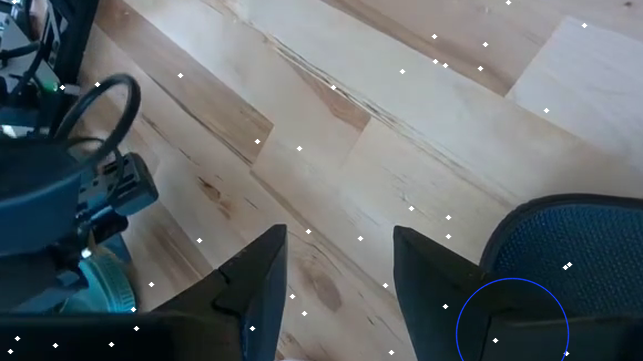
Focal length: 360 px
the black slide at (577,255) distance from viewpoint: 140 mm
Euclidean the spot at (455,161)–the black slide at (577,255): 72 mm
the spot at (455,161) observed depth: 194 mm
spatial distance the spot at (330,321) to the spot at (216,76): 212 mm
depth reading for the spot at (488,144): 185 mm
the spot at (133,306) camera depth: 360 mm
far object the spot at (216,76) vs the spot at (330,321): the spot at (216,76)
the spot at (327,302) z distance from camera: 240 mm
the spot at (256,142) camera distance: 273 mm
